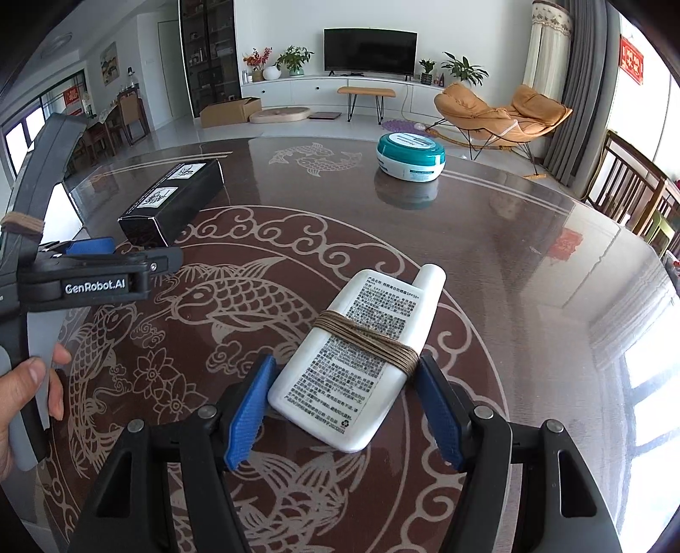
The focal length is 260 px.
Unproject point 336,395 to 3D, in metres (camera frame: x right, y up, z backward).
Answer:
(-0.001, -0.043, -0.089)

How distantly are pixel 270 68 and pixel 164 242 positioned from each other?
8.870 feet

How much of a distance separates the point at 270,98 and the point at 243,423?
2.744 m

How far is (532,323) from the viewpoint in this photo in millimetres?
141

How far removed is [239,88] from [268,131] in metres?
0.944

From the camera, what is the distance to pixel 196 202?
208 millimetres

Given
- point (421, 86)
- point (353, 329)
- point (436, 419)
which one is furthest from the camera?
point (421, 86)

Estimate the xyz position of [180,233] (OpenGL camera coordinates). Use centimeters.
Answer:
(-13.8, 3.8, -19.4)

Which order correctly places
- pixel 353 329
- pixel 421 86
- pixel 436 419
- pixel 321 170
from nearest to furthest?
1. pixel 436 419
2. pixel 353 329
3. pixel 321 170
4. pixel 421 86

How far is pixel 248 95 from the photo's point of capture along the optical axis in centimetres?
201.0

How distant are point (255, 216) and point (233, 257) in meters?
0.047

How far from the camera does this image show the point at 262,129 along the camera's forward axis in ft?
6.035

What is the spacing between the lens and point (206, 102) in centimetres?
209.9

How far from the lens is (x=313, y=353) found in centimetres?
9.8

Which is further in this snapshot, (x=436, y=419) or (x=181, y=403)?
(x=181, y=403)

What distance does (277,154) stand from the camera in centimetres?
29.1

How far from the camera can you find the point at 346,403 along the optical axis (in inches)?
3.42

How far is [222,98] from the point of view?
2.091m

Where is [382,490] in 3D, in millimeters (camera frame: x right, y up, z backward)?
(18, -91, -82)

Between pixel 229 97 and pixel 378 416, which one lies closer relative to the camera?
pixel 378 416

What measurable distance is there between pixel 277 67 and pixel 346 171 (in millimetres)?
2674

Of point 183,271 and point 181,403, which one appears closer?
point 181,403

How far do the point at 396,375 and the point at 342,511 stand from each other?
0.065 metres
